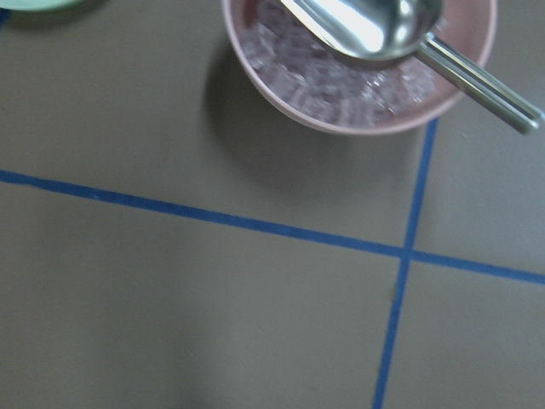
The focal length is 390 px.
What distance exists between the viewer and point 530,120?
264mm

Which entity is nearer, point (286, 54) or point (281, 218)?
point (286, 54)

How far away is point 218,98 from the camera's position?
35.8cm

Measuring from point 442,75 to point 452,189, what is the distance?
0.457 feet

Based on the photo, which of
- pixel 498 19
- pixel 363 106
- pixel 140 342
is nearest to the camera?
pixel 363 106

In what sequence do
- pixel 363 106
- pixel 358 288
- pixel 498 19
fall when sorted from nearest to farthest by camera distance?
pixel 363 106 < pixel 358 288 < pixel 498 19

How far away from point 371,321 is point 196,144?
0.757 feet

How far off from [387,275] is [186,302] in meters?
0.187

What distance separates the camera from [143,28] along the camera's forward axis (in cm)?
35.3

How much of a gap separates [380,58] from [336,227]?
0.155 metres

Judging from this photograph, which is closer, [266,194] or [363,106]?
[363,106]

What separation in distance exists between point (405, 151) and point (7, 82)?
0.363 m

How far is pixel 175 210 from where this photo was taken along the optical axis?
35.1 centimetres

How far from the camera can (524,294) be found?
388mm

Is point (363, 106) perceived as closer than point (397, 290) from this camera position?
Yes

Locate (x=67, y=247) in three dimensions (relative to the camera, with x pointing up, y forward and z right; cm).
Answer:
(-3.8, 33.9, -17.7)

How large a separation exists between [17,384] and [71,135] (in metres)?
0.217

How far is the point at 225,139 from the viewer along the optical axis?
0.358 m

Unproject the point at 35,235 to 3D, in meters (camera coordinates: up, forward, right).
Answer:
(-0.028, 0.336, -0.204)

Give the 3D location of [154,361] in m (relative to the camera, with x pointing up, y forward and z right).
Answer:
(-0.139, 0.346, -0.104)

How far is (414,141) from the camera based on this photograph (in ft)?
1.244

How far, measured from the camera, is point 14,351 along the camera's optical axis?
0.332m

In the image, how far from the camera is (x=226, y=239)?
1.167 ft
